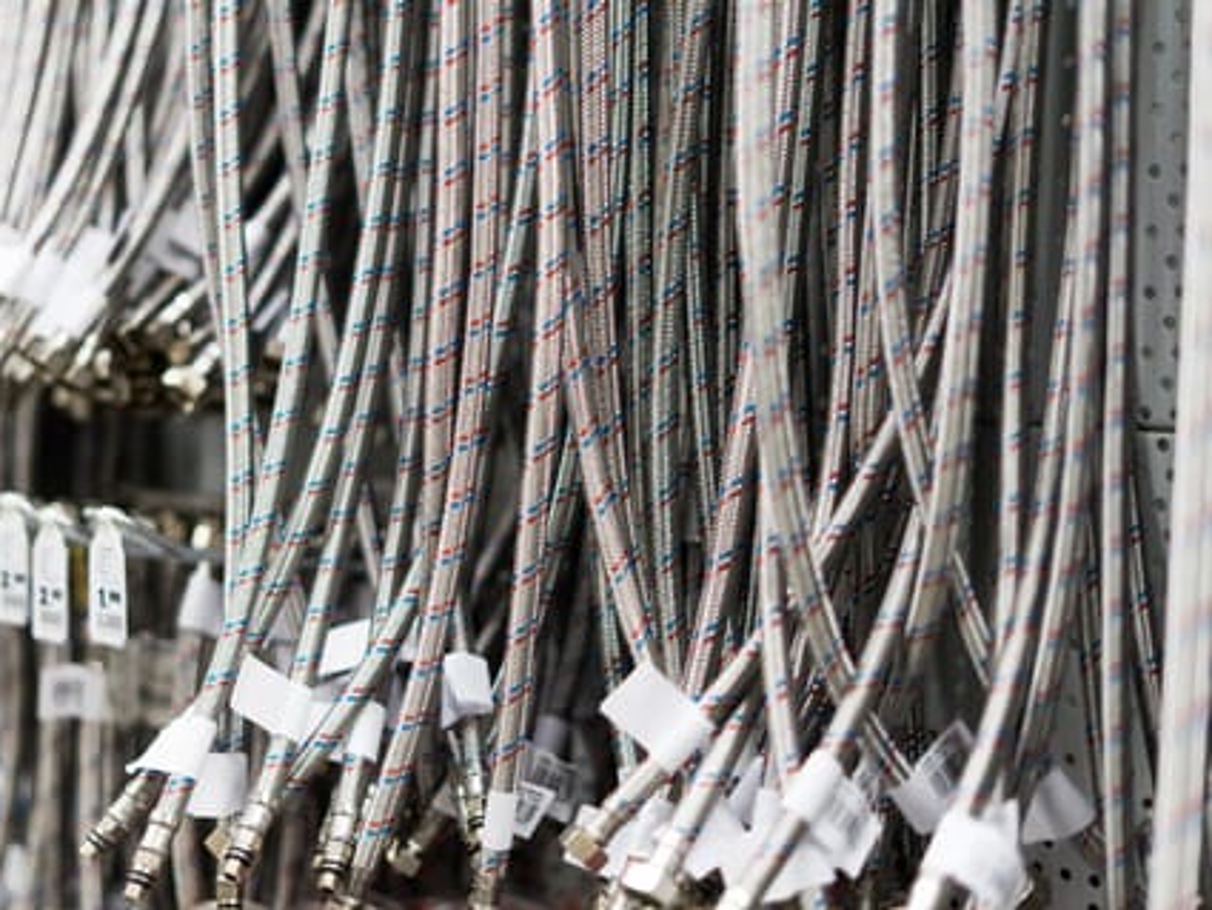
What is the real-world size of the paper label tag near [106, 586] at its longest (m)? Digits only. 0.06
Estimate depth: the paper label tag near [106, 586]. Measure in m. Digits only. 1.48
